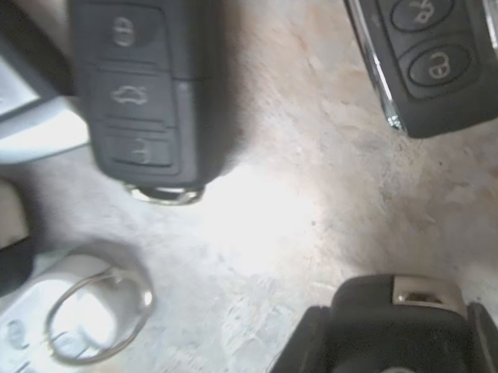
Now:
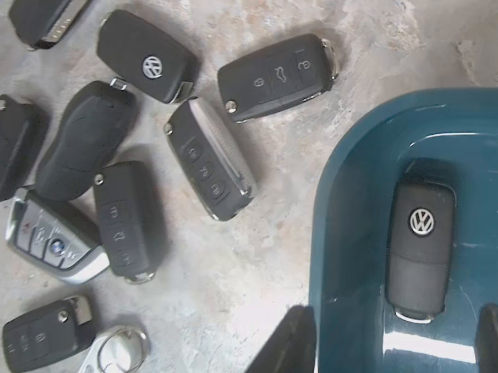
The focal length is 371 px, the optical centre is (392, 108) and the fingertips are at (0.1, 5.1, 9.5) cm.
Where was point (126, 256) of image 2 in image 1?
[143, 144]
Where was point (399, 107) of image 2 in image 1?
out of view
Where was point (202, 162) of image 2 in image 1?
out of view
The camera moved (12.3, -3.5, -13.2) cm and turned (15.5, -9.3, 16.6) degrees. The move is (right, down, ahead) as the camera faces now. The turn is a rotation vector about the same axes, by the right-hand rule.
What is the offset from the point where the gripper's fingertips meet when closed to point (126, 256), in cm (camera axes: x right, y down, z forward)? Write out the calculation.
Same point in image 1: (143, 144)
Lens distortion: small
With the camera's turn undone = (143, 144) rotated by (-15.5, 9.3, -16.6) degrees = (239, 305)
Parallax in x = 239 − 126 = 113 px
Pixels from centre = 239 − 392 = -153 px
Depth = (focal length × move right − pixels from centre × move ahead) ÷ parallax = (371 × 12.3 − (-153) × (-13.2)) ÷ 113 = (4563.3 − 2019.6) ÷ 113 = 2543.7 ÷ 113 = 22.5 cm
Right of the camera ≈ -16.2 cm
Down from the camera ≈ 8.3 cm
From the fingertips = (right, down, depth) − fingertips = (-16.2, 8.3, 22.5) − (0.1, 5.1, 9.5) = (-16.3, 3.2, 13.0) cm
Between the fingers? no
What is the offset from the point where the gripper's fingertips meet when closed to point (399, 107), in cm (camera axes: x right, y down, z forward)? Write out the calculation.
Same point in image 1: out of view, so can't triangulate
Depth ≈ 14.4 cm
Right of the camera = (x − centre x) × depth ÷ focal length = (399 − 392) × 14.4 ÷ 371 = 0.3 cm
Down from the camera = (y − centre y) × depth ÷ focal length = (107 − 108) × 14.4 ÷ 371 = 0.0 cm
From the fingertips = (right, down, depth) − fingertips = (0.3, 0.0, 14.4) − (0.1, 5.1, 9.5) = (0.2, -5.1, 4.9) cm
Between the fingers? no
